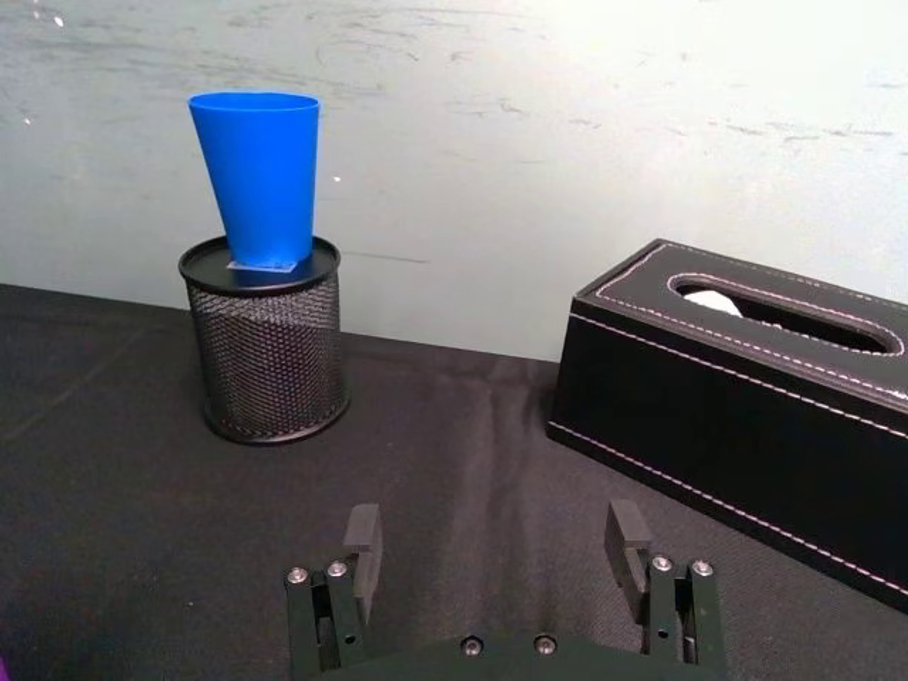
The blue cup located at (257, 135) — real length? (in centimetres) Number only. 9.5
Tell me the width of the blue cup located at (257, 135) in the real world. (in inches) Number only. 2.0
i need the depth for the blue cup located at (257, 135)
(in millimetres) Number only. 260
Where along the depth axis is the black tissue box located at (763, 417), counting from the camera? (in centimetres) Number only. 25.1
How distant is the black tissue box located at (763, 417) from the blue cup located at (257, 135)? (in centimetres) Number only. 26.6
